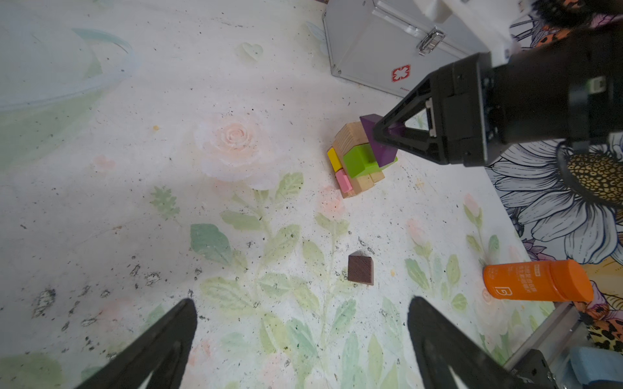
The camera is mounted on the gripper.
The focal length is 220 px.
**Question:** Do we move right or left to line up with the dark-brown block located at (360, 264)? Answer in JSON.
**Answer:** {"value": "right"}

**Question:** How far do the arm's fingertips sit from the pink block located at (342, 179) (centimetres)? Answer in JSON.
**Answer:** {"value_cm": 21.9}

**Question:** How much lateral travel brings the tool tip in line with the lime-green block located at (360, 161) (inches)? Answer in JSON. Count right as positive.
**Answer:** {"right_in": 2.7}

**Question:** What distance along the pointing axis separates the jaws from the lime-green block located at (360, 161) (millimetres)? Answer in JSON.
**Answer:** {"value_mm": 182}

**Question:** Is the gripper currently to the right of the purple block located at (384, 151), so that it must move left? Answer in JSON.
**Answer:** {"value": false}

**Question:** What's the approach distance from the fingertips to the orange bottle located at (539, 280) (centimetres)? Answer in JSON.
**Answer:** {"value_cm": 16.1}

